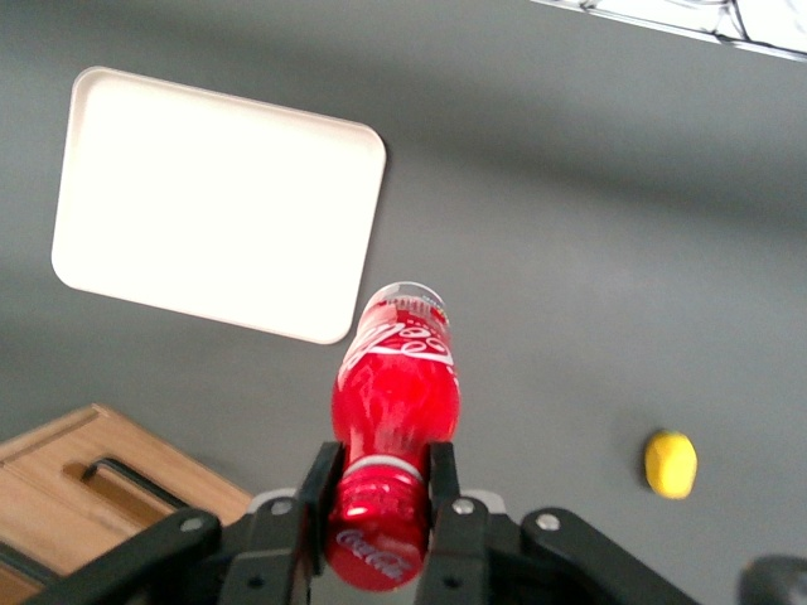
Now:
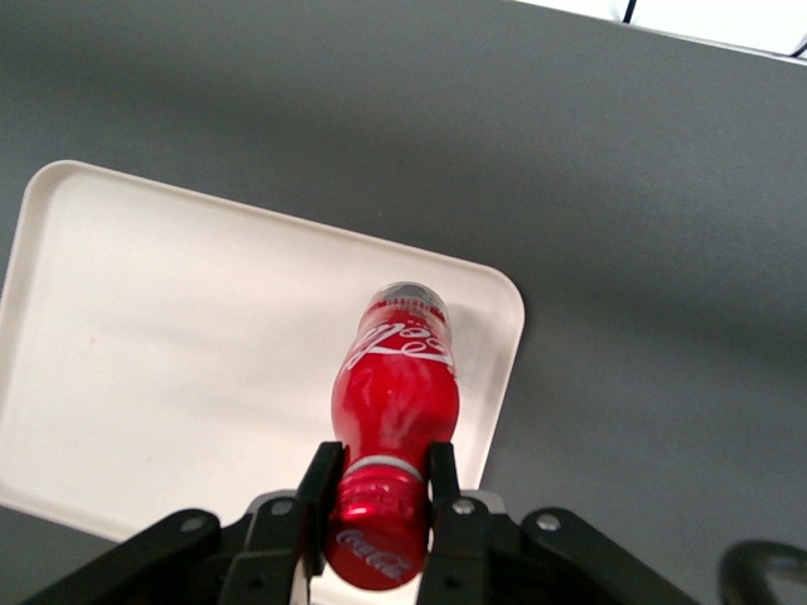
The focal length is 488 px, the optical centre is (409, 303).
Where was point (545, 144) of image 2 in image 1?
[392, 58]
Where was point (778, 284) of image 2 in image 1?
[528, 139]
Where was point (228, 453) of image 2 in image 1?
[211, 255]
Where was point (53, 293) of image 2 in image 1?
[92, 160]
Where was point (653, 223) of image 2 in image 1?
[456, 105]
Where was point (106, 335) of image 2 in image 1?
[129, 186]
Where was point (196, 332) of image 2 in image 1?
[186, 181]
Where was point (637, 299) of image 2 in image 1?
[449, 150]
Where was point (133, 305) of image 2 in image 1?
[145, 166]
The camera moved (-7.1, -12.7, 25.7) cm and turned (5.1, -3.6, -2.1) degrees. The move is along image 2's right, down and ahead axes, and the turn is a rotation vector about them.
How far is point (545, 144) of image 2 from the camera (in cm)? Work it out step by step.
In image 1: (392, 58)
Lens distortion: small
Without the rotation = (392, 58) rotated by (-5.1, 3.6, 2.1) degrees = (431, 110)
Parallax in x = 431 - 545 = -114 px
Pixels from centre = 431 - 409 = 22 px
Depth = (focal length · move right - pixels from centre · move ahead) / parallax = (488 · (-7.1) - 22 · 25.7) / (-114) = (-3464.8 - 565.4) / (-114) = -4030.2 / (-114) = 35.4 cm
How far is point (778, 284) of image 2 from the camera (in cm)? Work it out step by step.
In image 1: (528, 139)
Lens distortion: small
Without the rotation = (528, 139) rotated by (-5.1, 3.6, 2.1) degrees = (563, 189)
Parallax in x = 563 - 778 = -215 px
Pixels from centre = 563 - 409 = 154 px
Depth = (focal length · move right - pixels from centre · move ahead) / parallax = (488 · (-7.1) - 154 · 25.7) / (-215) = (-3464.8 - 3957.8) / (-215) = -7422.6 / (-215) = 34.5 cm
